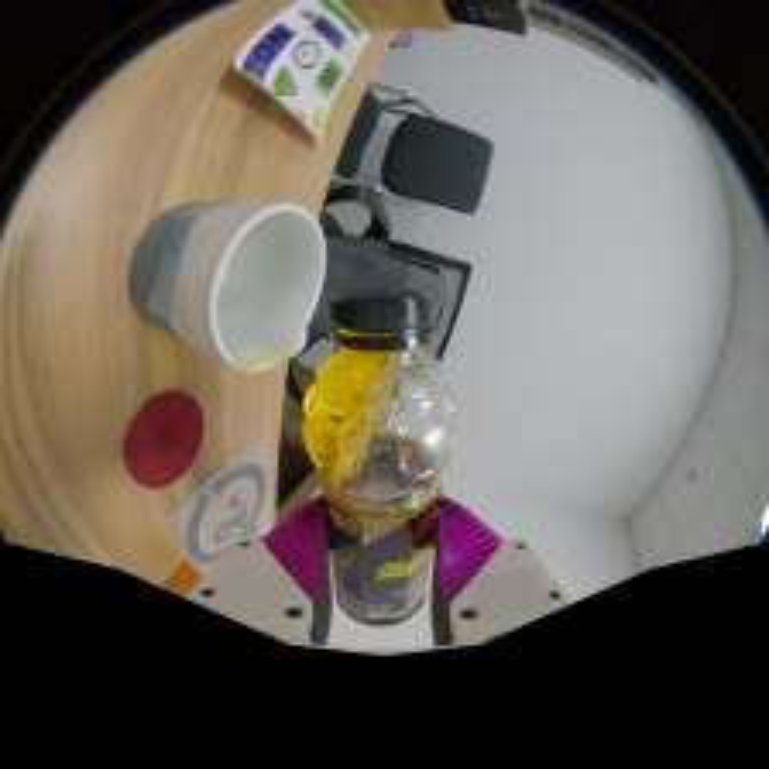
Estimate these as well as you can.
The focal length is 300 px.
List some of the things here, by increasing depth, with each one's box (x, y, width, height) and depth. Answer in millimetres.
- white ceramic mug: [130, 203, 196, 168], 176 mm
- red round coaster: [124, 391, 79, 96], 188 mm
- black chair: [299, 185, 171, 175], 802 mm
- black chair: [336, 86, 158, 127], 859 mm

